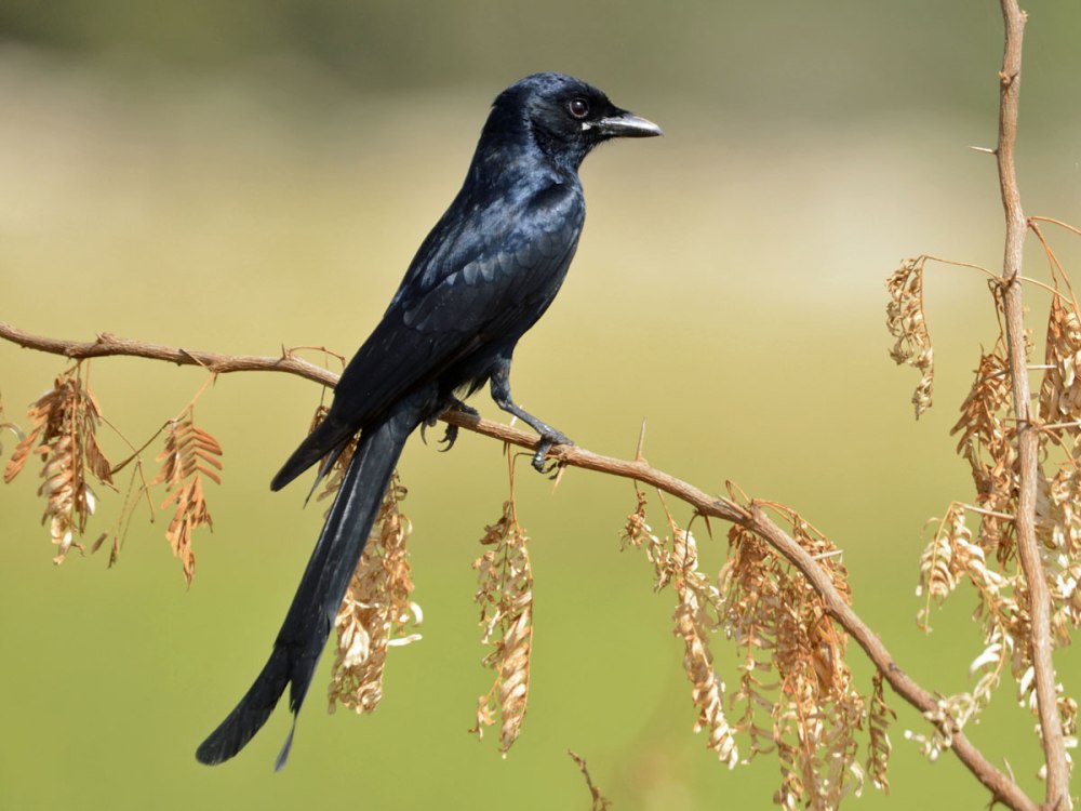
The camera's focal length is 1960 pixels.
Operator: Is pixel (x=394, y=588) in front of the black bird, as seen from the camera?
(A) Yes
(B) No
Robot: A
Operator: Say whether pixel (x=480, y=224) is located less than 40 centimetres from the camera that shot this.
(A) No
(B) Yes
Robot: A
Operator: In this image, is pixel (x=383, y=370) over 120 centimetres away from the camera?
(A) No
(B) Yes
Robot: A
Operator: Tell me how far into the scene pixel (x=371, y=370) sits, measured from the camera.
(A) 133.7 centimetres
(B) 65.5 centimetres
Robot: B
